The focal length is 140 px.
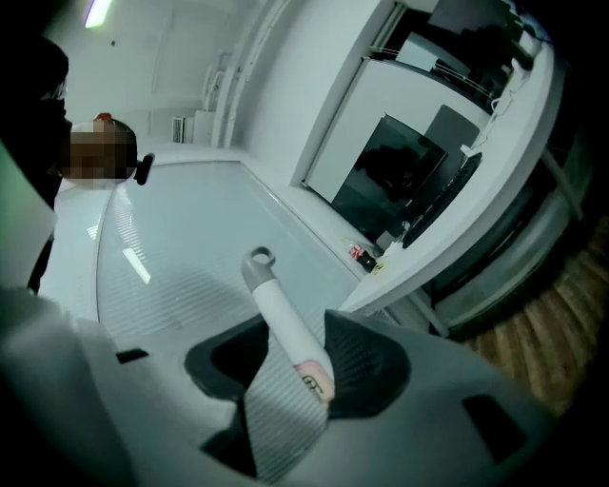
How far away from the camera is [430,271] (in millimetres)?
283

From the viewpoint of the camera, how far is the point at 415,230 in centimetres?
46.7

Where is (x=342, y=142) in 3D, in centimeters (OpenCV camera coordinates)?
(34.9, -81.6, 100.1)

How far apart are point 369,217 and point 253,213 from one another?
711mm

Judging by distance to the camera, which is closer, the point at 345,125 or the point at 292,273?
the point at 292,273

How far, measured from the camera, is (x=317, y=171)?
4.097ft

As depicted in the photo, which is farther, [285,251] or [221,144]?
[221,144]

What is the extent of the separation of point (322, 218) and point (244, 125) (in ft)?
5.720

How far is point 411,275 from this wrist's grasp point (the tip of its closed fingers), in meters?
0.365

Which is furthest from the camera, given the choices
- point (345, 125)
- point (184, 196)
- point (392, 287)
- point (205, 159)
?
point (205, 159)

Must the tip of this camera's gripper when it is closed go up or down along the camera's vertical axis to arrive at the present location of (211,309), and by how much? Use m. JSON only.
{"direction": "down", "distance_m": 0.192}

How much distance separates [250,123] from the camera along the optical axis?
146.4 centimetres

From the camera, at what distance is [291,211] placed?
1.055m

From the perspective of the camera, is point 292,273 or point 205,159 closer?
point 292,273

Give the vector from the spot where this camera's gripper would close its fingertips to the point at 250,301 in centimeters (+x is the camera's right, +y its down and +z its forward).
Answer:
(-18.6, 18.0, 43.2)

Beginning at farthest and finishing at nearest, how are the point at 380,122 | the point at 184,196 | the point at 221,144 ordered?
the point at 221,144, the point at 184,196, the point at 380,122

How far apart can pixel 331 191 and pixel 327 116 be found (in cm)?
64.7

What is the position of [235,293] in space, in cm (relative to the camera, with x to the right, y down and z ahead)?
(-25.3, 20.2, 53.3)

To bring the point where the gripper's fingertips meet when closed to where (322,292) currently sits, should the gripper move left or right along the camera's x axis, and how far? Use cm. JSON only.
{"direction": "right", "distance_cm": 12.2}

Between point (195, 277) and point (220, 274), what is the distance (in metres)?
0.103

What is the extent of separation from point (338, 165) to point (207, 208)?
3.377 feet

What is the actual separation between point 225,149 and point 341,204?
1.579 metres

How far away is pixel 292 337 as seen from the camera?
79mm

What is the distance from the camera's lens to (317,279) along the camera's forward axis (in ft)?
2.410

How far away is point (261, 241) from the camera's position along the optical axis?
2.521 ft

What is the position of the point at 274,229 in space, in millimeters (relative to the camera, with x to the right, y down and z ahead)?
(-148, -81, 865)

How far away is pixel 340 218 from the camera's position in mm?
1247
